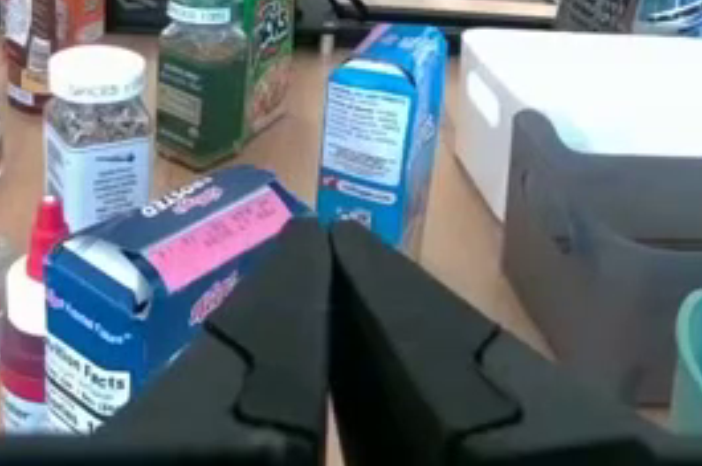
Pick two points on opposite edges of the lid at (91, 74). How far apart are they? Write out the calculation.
True size ≈ 4.3 cm
Opposite edges: (49, 74), (144, 74)
Size in pixels = 144 - 49 = 95 px
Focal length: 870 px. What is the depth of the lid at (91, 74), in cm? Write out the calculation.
Depth = focal length × true size / size in pixels = 870 × 4.3 / 95 = 39.4 cm
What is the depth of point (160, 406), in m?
0.06
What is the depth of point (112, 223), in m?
0.23
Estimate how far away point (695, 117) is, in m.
0.58
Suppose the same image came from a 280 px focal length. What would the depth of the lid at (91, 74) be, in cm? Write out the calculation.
Depth = focal length × true size / size in pixels = 280 × 4.3 / 95 = 12.7 cm
